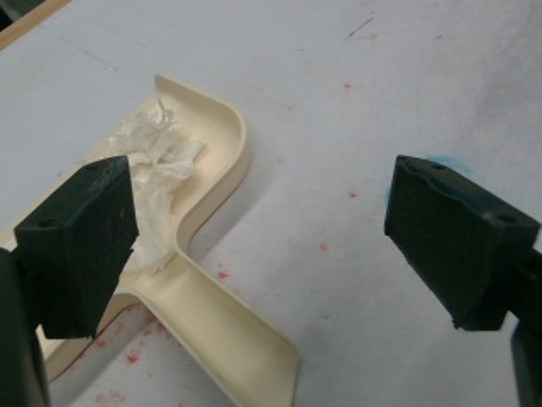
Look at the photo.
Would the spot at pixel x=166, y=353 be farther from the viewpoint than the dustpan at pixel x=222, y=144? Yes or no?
no
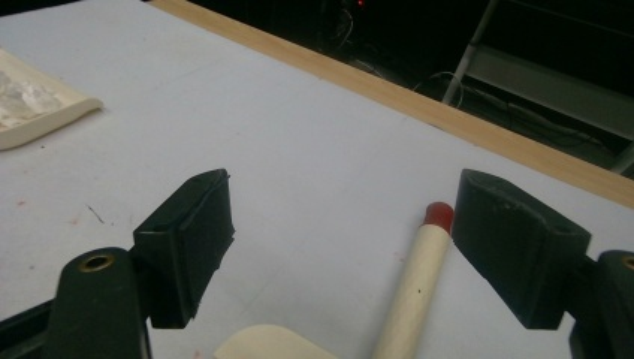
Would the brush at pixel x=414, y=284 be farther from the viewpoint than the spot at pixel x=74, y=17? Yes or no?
no
